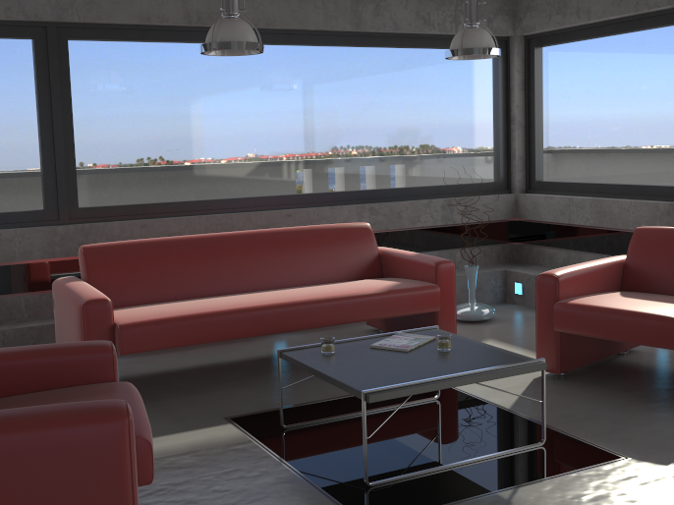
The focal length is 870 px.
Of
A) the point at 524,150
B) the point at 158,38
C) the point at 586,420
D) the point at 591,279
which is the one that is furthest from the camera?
the point at 524,150

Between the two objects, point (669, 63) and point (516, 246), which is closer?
point (669, 63)

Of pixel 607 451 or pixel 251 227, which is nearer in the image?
pixel 607 451

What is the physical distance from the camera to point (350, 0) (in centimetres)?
737

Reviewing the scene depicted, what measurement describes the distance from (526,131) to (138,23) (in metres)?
3.81

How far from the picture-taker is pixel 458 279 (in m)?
7.77

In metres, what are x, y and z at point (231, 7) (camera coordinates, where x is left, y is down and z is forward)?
(0.64, -1.48, 5.22)

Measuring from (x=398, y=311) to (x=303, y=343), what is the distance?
106 centimetres

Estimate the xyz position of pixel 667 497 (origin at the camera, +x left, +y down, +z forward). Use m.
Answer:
(-1.38, 1.02, 3.65)

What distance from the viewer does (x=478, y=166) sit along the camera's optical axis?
8.33m

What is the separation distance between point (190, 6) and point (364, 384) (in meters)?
3.96

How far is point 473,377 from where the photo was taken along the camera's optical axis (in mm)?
4040

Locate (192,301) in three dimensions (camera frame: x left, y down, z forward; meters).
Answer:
(0.95, 0.32, 5.75)

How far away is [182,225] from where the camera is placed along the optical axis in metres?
6.88

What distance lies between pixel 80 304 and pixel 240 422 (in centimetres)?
117

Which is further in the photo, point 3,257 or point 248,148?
point 248,148

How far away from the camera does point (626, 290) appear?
5.80 m

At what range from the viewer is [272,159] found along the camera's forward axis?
7344 mm

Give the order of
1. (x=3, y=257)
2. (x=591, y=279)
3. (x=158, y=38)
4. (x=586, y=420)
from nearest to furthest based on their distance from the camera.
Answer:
(x=586, y=420) → (x=591, y=279) → (x=3, y=257) → (x=158, y=38)

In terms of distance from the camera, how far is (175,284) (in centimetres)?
599

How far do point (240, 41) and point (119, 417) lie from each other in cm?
287

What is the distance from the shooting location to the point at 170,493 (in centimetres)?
386

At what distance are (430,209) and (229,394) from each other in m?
3.25
